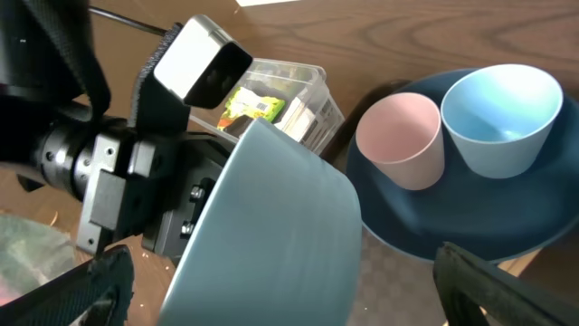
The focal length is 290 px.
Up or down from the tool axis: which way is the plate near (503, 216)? Down.
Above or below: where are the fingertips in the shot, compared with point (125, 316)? Above.
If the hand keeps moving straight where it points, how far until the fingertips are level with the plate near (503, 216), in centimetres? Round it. 14cm.
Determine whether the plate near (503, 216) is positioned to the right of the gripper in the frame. Yes.
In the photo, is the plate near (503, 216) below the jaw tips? No.
